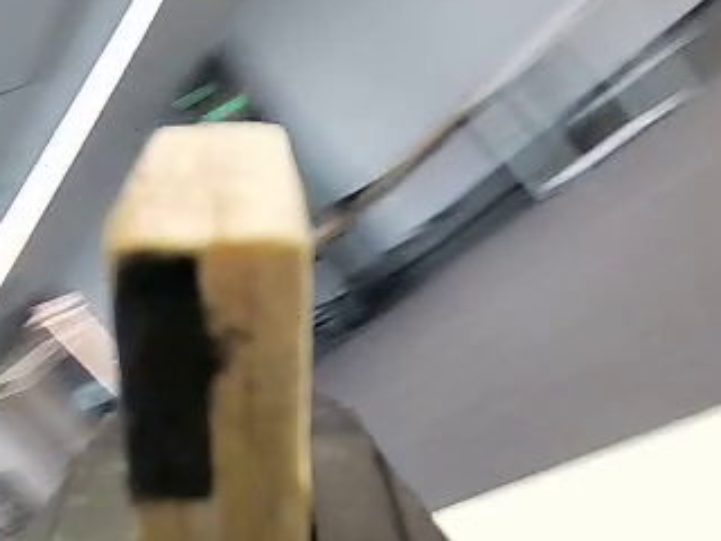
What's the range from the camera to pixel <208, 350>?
5.2 cm
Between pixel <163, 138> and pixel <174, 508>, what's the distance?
3.8 cm
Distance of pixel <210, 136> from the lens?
7.1 cm
